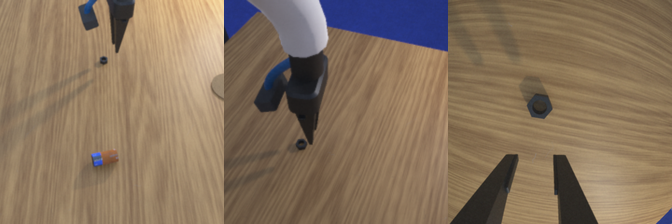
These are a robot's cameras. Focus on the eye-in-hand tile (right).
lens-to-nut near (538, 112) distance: 4.8 inches
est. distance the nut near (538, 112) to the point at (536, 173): 3.0 inches
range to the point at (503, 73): 4.5 inches
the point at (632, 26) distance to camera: 4.3 inches
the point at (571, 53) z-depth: 4.5 inches
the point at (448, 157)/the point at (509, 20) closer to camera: the point at (509, 20)
